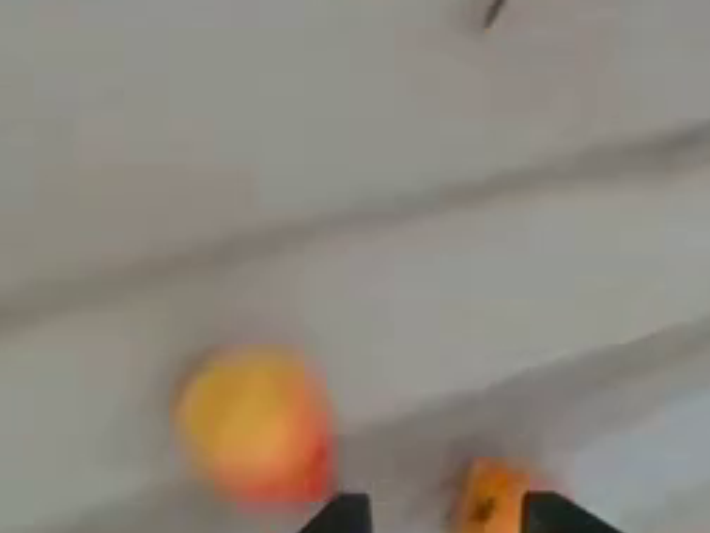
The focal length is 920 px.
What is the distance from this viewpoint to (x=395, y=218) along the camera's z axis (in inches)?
7.47

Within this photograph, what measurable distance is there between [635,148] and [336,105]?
0.237 feet

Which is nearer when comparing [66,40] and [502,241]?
[66,40]

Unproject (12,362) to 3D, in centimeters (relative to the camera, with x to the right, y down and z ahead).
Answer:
(-6.3, 1.8, 16.7)

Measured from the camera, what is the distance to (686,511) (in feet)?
0.777

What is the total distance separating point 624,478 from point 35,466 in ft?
0.464

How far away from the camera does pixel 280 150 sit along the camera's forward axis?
17.8cm

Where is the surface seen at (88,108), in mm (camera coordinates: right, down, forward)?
(-47, -27, 164)

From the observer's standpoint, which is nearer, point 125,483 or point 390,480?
point 125,483

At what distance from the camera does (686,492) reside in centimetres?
23.5

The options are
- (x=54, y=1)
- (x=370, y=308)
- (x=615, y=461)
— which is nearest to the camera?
(x=54, y=1)

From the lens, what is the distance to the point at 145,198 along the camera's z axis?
0.560 feet

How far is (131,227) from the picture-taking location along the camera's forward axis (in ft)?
0.559

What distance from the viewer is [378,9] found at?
0.180m

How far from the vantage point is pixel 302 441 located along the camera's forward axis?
163 millimetres

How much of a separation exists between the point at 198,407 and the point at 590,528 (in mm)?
92

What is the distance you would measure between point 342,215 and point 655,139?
0.077m

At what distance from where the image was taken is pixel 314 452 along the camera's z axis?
167 mm

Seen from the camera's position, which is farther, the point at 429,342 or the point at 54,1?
the point at 429,342

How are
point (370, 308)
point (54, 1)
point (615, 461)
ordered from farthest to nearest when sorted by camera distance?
point (615, 461), point (370, 308), point (54, 1)

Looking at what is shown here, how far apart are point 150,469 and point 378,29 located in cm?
9.7

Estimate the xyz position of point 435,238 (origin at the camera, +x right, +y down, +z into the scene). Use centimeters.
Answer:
(1.7, -0.6, 19.4)
